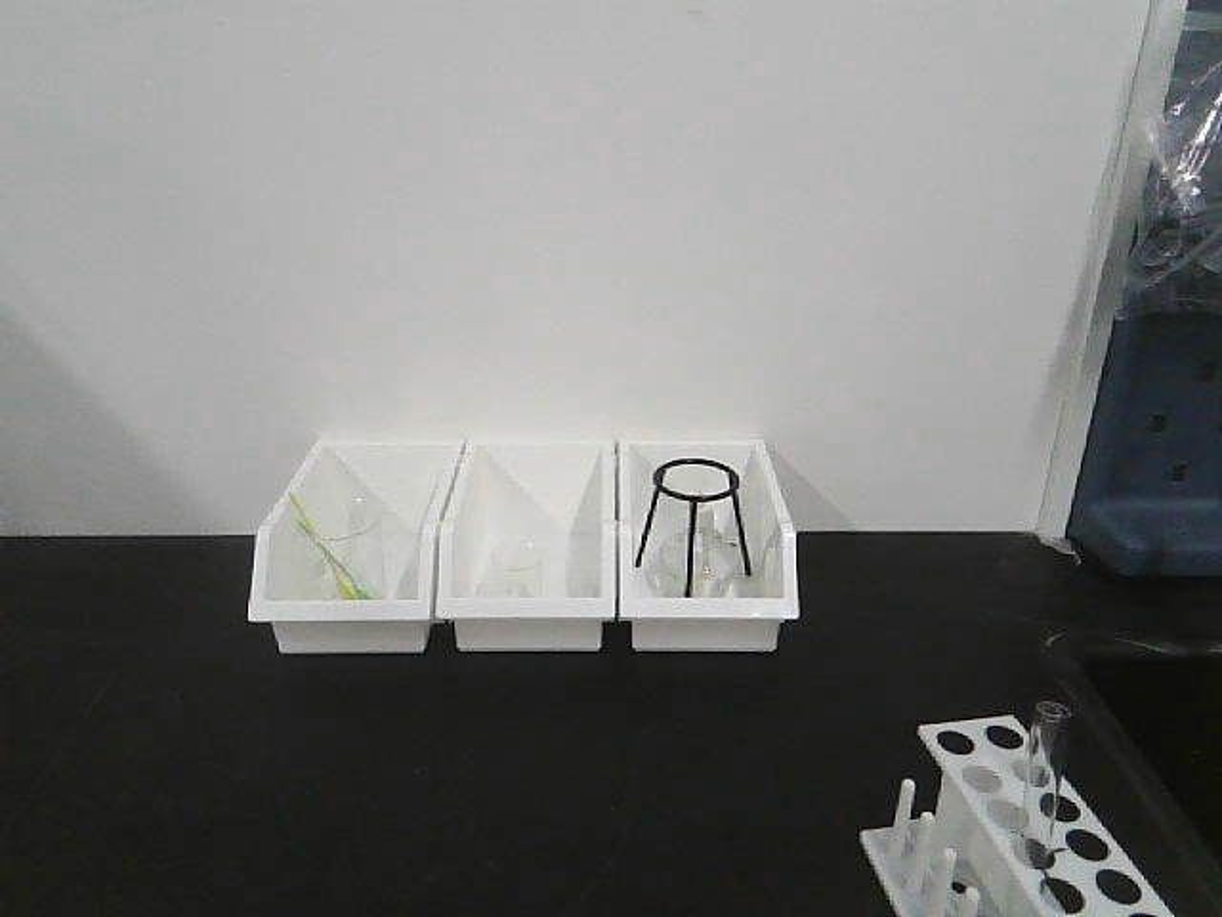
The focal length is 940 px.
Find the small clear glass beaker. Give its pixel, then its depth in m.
(518, 558), 0.972 m
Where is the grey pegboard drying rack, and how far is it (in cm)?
(1148, 497), 98.2 cm
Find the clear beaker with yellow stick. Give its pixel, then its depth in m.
(350, 547), 0.994 m
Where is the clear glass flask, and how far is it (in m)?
(715, 556), 0.913 m
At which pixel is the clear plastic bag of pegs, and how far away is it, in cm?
(1173, 274), 82.3 cm
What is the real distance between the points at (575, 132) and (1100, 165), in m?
0.492
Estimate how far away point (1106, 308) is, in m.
0.916
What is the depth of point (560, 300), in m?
0.929
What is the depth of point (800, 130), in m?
0.865
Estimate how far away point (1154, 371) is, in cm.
93.0
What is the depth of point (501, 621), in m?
0.817
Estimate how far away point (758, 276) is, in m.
0.917
